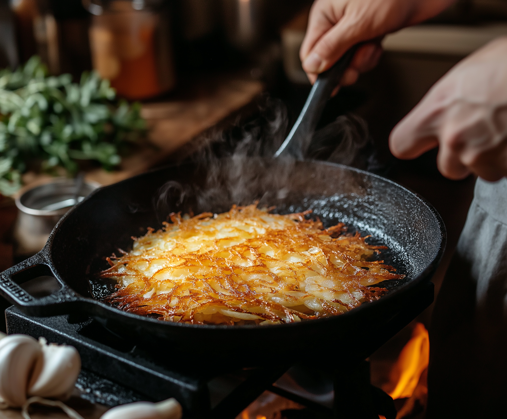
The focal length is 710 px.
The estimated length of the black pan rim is 22.2 cm.
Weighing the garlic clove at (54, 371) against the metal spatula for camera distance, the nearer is the garlic clove.
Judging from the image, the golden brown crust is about 20.5 cm long.
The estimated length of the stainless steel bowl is 8.5 cm.
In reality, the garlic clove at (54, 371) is 2.4 cm wide.
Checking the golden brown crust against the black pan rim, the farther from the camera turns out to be the golden brown crust.
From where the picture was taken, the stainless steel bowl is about 60.5 cm away.
